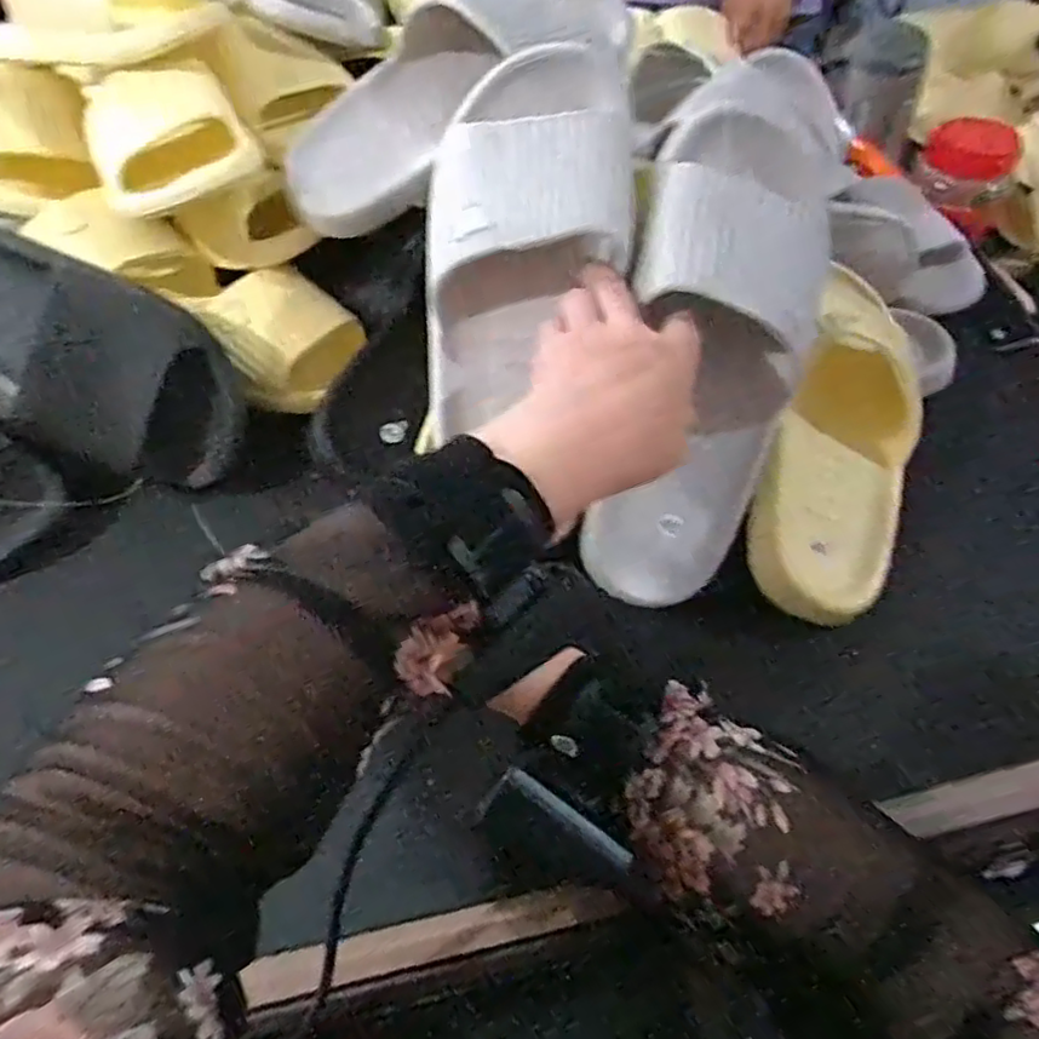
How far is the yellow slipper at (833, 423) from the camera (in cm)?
45.7
